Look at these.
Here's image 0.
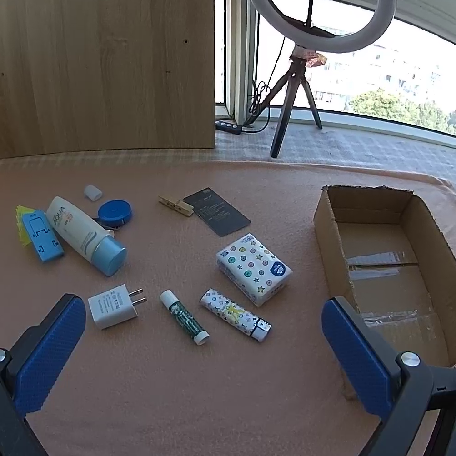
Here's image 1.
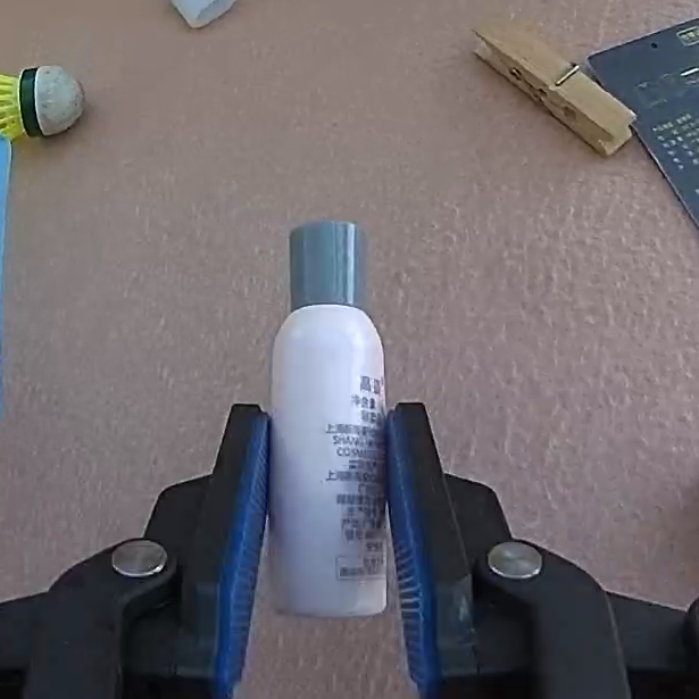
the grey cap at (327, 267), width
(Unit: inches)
Approximately 0.6 inches
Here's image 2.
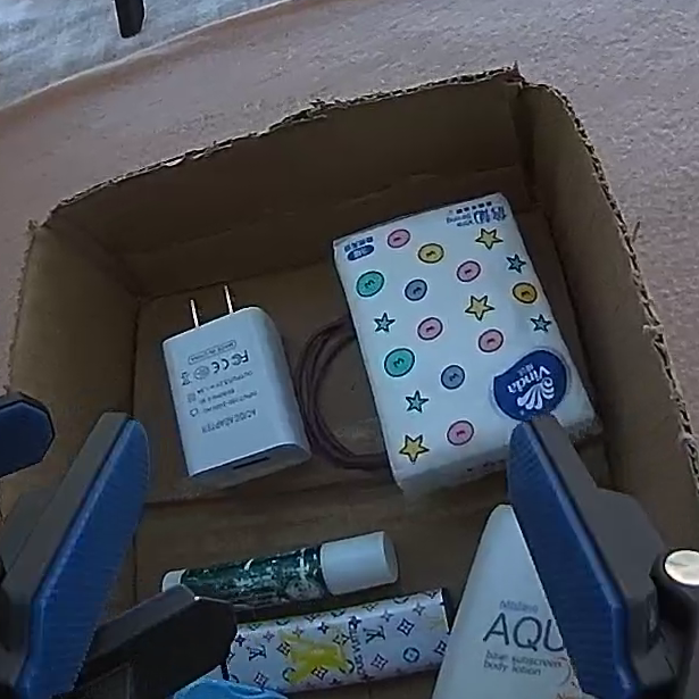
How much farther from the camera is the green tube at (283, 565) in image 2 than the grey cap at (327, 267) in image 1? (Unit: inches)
2.2 inches
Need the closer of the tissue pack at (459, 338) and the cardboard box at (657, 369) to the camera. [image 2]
The cardboard box
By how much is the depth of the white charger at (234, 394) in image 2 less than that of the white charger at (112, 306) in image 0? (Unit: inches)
3.0 inches
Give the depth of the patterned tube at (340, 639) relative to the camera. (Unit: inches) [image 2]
Approximately 6.8 inches
